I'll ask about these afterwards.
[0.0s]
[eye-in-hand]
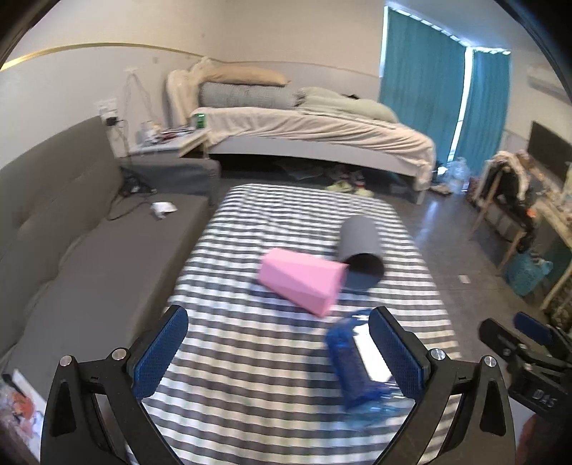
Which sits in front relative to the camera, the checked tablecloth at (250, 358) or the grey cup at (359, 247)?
the checked tablecloth

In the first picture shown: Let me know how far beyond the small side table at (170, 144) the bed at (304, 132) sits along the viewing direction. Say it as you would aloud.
forty centimetres

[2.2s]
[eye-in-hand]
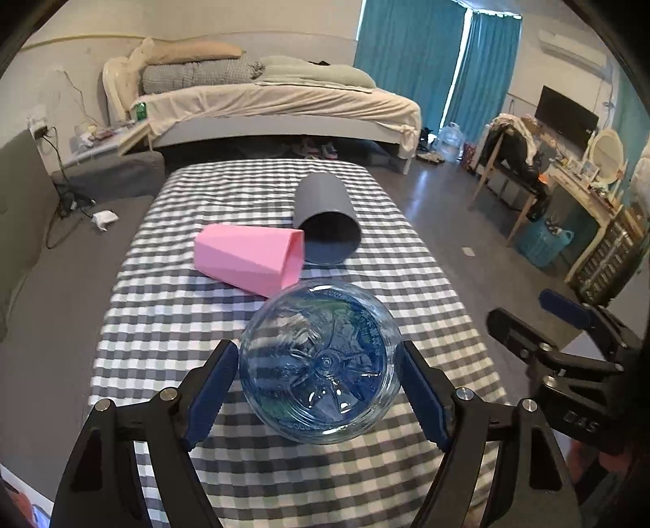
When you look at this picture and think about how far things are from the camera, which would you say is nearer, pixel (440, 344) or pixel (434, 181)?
pixel (440, 344)

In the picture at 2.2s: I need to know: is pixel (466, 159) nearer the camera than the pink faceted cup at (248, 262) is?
no

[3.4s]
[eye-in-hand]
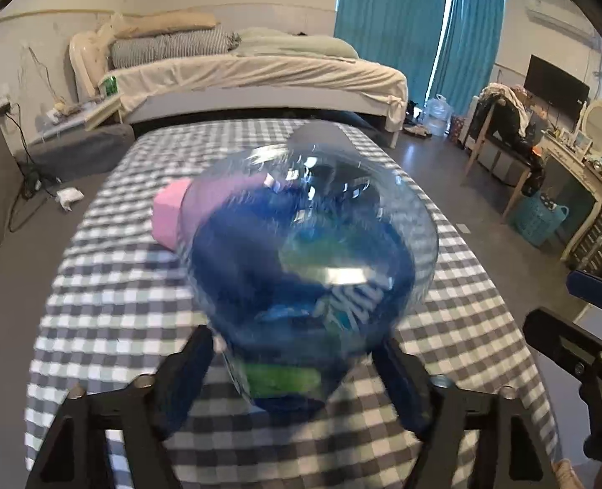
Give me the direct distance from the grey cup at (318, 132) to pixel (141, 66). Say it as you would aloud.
one hundred fifty-eight centimetres

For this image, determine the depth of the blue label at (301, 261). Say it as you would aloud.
six centimetres

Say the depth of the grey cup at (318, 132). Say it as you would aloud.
twenty-two centimetres

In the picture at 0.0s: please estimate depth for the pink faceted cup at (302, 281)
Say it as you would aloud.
twenty-four centimetres

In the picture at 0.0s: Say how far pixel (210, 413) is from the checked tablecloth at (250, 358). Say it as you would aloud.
eight centimetres

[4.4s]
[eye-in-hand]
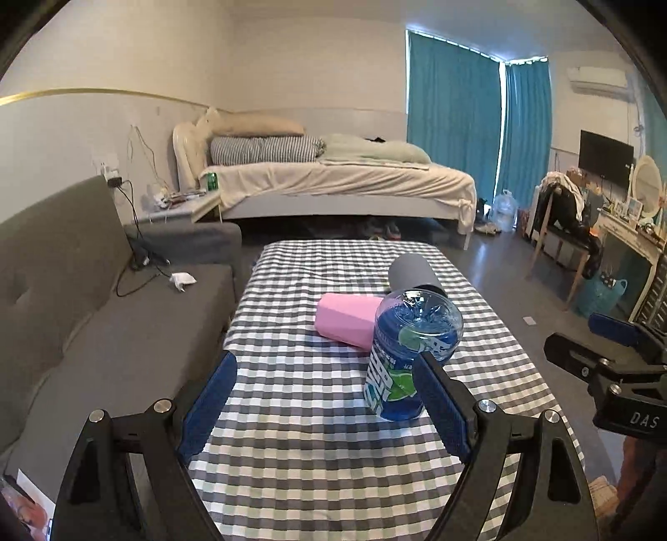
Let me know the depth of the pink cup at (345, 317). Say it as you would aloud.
twenty-eight centimetres

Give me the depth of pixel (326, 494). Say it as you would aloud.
fifteen centimetres

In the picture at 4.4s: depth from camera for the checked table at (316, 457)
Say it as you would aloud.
eighteen centimetres

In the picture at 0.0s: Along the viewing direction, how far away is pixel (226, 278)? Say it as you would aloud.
thirty centimetres

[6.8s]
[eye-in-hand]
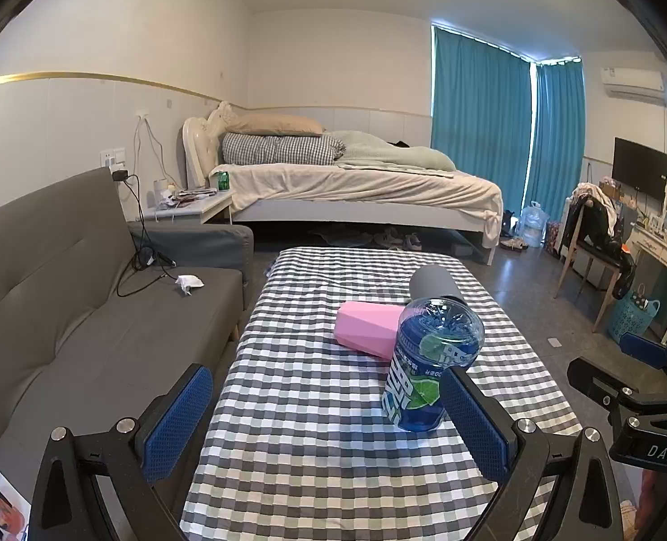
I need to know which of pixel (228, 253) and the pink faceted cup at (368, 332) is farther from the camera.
pixel (228, 253)

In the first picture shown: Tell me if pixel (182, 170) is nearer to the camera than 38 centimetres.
no

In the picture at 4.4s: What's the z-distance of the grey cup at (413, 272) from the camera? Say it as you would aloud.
thirty-two centimetres

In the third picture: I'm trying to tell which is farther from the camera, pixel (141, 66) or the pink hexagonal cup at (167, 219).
pixel (141, 66)

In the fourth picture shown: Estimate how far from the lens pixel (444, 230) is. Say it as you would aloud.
two hundred two centimetres

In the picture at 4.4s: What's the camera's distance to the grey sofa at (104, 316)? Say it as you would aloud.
sixty-two centimetres

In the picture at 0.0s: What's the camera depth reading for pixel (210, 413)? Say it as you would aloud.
sixteen centimetres

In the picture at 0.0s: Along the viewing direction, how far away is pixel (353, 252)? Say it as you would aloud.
twenty-six centimetres

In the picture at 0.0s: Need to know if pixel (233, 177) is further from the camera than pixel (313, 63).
no

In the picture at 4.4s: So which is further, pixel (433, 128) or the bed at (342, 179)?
pixel (433, 128)

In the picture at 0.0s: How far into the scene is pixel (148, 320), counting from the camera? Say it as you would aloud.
forty-eight centimetres

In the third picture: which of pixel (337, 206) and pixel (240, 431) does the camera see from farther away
pixel (240, 431)

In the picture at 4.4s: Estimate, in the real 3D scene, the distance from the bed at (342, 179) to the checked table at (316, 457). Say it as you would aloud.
one hundred sixty-one centimetres

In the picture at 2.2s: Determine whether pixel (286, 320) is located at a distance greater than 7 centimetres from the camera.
yes

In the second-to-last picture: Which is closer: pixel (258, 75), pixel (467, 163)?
pixel (258, 75)

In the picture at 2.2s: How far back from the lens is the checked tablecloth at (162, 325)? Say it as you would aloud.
twenty centimetres

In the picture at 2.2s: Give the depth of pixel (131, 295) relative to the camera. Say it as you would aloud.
twenty-one centimetres

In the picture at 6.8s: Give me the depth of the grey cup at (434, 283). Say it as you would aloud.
thirty-four centimetres

